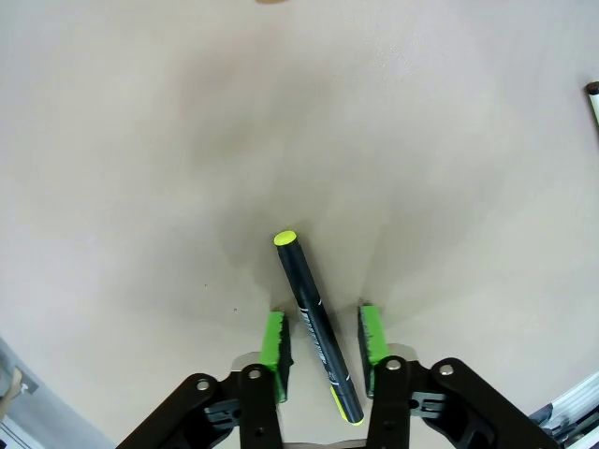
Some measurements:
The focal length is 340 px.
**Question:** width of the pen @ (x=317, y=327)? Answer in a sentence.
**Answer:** I'd put it at 0.4 inches.

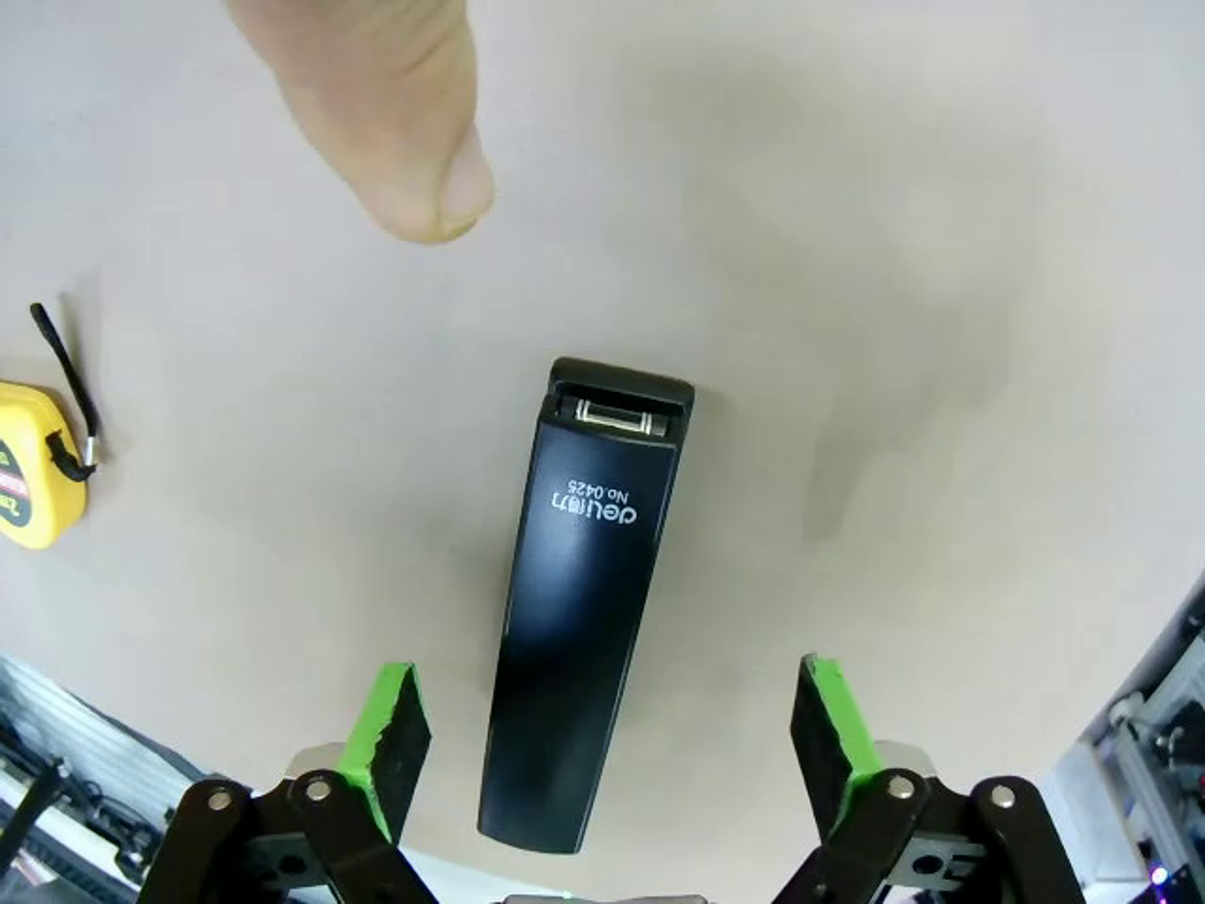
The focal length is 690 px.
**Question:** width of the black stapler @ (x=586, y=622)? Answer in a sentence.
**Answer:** I'd put it at 1.0 inches.

